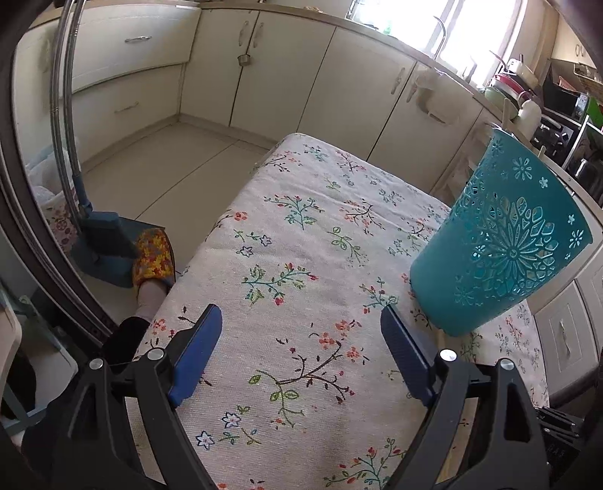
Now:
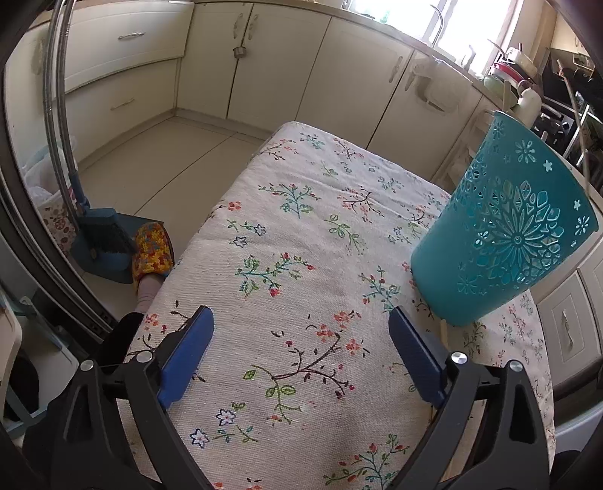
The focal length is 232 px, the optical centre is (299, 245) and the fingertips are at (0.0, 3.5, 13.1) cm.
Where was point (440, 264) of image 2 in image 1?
[438, 276]
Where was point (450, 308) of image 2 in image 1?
[447, 318]
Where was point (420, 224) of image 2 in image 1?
[420, 237]
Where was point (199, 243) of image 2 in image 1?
[206, 251]
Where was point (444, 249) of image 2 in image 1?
[442, 262]
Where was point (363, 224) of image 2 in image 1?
[364, 236]
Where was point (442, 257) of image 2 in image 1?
[440, 269]
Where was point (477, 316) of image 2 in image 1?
[474, 326]
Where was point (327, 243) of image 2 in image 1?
[330, 254]
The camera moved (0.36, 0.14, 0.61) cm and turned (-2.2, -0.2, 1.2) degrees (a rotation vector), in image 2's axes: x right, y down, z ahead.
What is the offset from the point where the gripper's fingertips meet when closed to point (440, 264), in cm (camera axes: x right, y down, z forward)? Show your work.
Match in image 1: (438, 276)
Lens distortion: too large to triangulate
Estimated depth ≈ 16.1 cm
Right of the camera ≈ 11.3 cm
Down from the camera ≈ 1.5 cm
From the fingertips = (right, down, depth) - fingertips = (11.3, 1.5, 16.1) - (0.0, 3.5, 13.1) = (11.3, -2.0, 3.0) cm
Is that point where the fingertips would close? no
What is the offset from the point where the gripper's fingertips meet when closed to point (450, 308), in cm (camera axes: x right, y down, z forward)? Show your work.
Match in image 1: (447, 318)
Lens distortion: too large to triangulate
Estimated depth ≈ 16.0 cm
Right of the camera ≈ 12.7 cm
Down from the camera ≈ 5.2 cm
From the fingertips = (right, down, depth) - fingertips = (12.7, 5.2, 16.0) - (0.0, 3.5, 13.1) = (12.7, 1.7, 2.9) cm
Is that point where the fingertips would close? no
